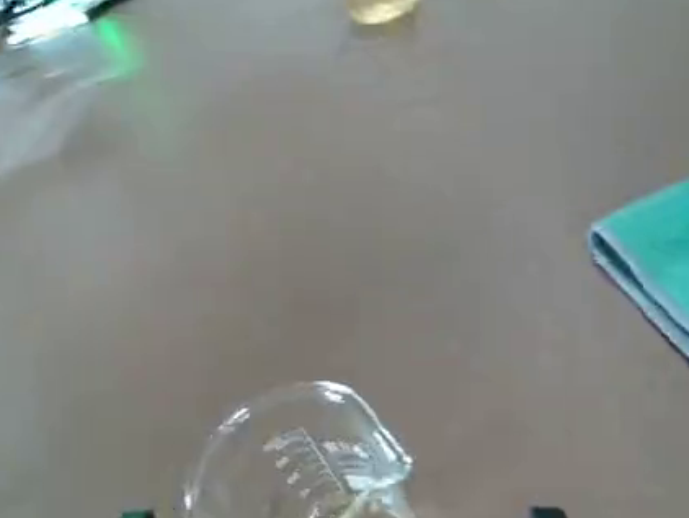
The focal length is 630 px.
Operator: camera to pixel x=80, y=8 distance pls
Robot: 1.043 m.
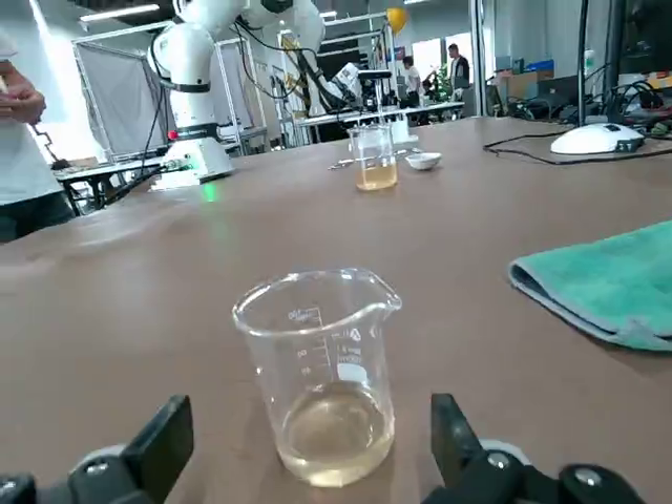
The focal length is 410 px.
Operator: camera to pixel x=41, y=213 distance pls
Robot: 1.195 m.
